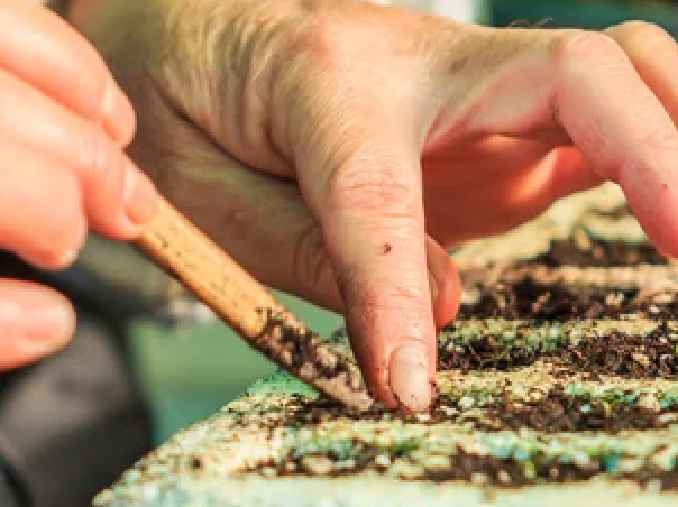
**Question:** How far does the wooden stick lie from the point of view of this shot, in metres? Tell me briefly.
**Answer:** It's 0.489 m away.

